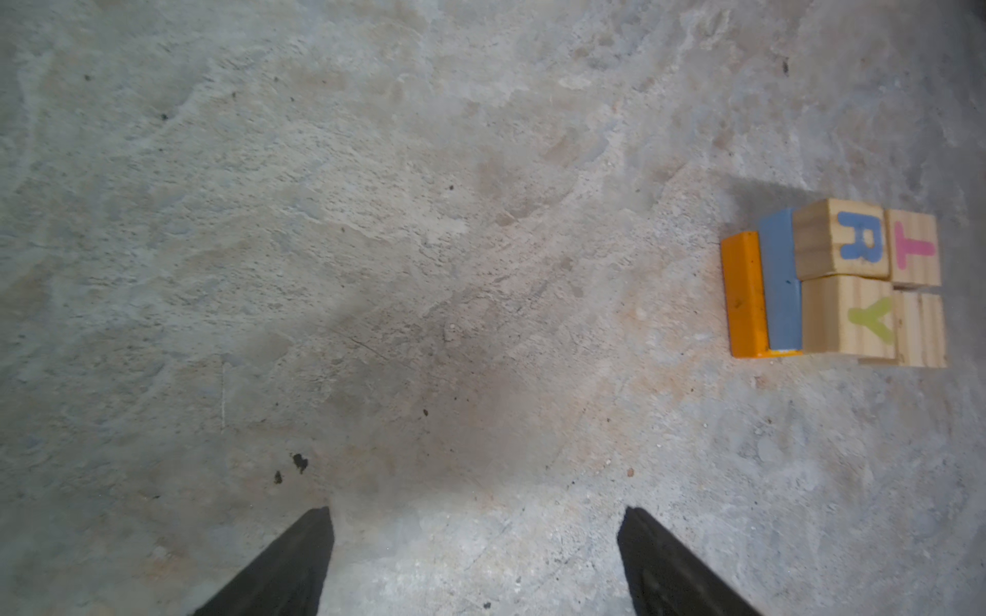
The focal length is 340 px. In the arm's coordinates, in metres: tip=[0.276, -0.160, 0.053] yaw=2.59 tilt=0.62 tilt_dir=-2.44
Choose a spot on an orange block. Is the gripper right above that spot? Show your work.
Orange block: pixel (743, 299)
Where the gripper would land: (446, 476)
Gap right in the picture ≈ 0.145 m
Gap up in the picture ≈ 0.072 m
Picture right, in the arm's axes = (cos(yaw), sin(yaw)) = (cos(2.59), sin(2.59)) = (-0.852, 0.524)
Picture up, in the arm's axes = (-sin(yaw), cos(yaw)) = (-0.524, -0.852)
Move = gap right * picture right + gap up * picture up = 0.145 * (-0.852, 0.524) + 0.072 * (-0.524, -0.852) = (-0.161, 0.015) m
New position = tip + move = (0.276, -0.160) + (-0.161, 0.015) = (0.115, -0.145) m
Length of the move = sqrt((-0.161)^2 + 0.015^2) = 0.162 m
Lined up (within 0.02 m)? 0.162 >= 0.02, so no
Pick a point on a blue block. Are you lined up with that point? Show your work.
Blue block: pixel (781, 288)
Where the gripper would land: (446, 476)
Gap right in the picture ≈ 0.151 m
Gap up in the picture ≈ 0.074 m
Picture right, in the arm's axes = (cos(yaw), sin(yaw)) = (cos(2.59), sin(2.59)) = (-0.852, 0.524)
Picture up, in the arm's axes = (-sin(yaw), cos(yaw)) = (-0.524, -0.852)
Move = gap right * picture right + gap up * picture up = 0.151 * (-0.852, 0.524) + 0.074 * (-0.524, -0.852) = (-0.167, 0.016) m
New position = tip + move = (0.276, -0.160) + (-0.167, 0.016) = (0.109, -0.144) m
Length of the move = sqrt((-0.167)^2 + 0.016^2) = 0.168 m
Lined up (within 0.02 m)? 0.168 >= 0.02, so no
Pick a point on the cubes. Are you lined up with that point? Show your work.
Cubes: pixel (864, 282)
Where the gripper would land: (446, 476)
Gap right in the picture ≈ 0.163 m
Gap up in the picture ≈ 0.072 m
Picture right, in the arm's axes = (cos(yaw), sin(yaw)) = (cos(2.59), sin(2.59)) = (-0.852, 0.524)
Picture up, in the arm's axes = (-sin(yaw), cos(yaw)) = (-0.524, -0.852)
Move = gap right * picture right + gap up * picture up = 0.163 * (-0.852, 0.524) + 0.072 * (-0.524, -0.852) = (-0.177, 0.024) m
New position = tip + move = (0.276, -0.160) + (-0.177, 0.024) = (0.099, -0.136) m
Length of the move = sqrt((-0.177)^2 + 0.024^2) = 0.179 m
Lined up (within 0.02 m)? 0.179 >= 0.02, so no
